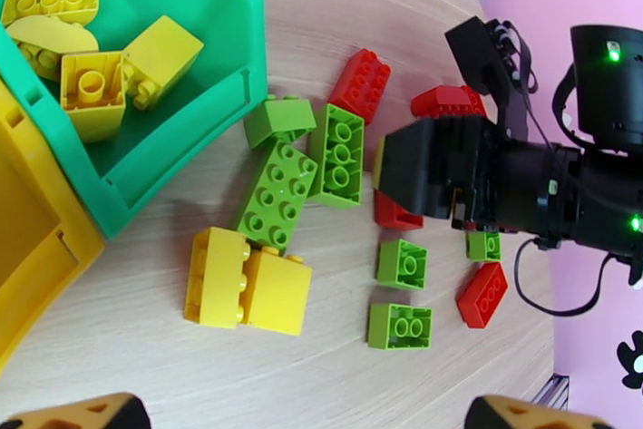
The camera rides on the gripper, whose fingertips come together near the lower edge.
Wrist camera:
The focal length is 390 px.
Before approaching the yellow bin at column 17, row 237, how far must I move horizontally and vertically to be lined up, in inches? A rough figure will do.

Left by 6 inches, up by 1 inch

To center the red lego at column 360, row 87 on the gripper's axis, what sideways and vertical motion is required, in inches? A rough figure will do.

Right by 2 inches, up by 2 inches

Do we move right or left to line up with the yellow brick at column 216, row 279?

Left

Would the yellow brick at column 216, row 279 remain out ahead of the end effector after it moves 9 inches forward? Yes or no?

No

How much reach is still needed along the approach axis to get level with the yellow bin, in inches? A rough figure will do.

Around 3 inches

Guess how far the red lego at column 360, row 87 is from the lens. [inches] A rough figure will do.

Around 11 inches

